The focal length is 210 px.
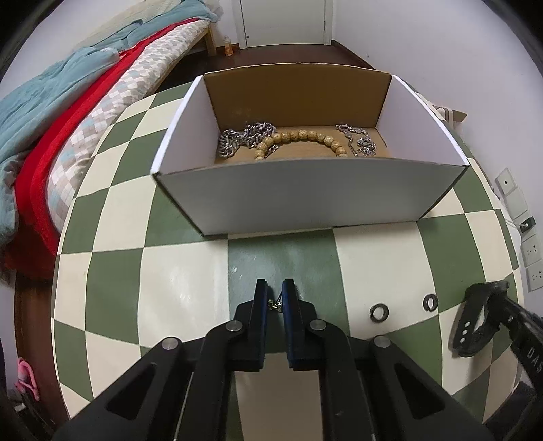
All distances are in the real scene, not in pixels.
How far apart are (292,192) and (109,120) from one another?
446mm

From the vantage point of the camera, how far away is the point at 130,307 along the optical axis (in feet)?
0.41

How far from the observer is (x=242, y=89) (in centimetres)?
15.0

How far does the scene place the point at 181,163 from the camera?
0.11 metres

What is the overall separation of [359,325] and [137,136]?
31.7 centimetres

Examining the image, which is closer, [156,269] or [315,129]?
[156,269]

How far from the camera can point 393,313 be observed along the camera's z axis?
115 millimetres

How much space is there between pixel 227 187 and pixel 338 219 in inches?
2.99

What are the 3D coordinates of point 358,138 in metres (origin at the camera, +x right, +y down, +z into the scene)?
(0.084, -0.090, 0.179)

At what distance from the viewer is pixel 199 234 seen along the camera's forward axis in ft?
0.48

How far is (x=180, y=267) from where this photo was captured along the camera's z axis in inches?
5.42

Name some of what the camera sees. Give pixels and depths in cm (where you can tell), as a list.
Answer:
- thinner silver chain (359,138)
- bed (68,119)
- wooden bead bracelet (302,137)
- open white cardboard box (305,197): 10.8 cm
- small earring (276,305): 12.4 cm

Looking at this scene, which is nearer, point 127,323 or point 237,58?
point 127,323

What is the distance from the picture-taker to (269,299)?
126 mm

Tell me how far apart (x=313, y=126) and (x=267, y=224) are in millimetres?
124

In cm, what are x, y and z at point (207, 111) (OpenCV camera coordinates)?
(-5.6, -10.2, 15.2)

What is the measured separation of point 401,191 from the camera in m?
0.10

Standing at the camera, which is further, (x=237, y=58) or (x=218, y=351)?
(x=237, y=58)
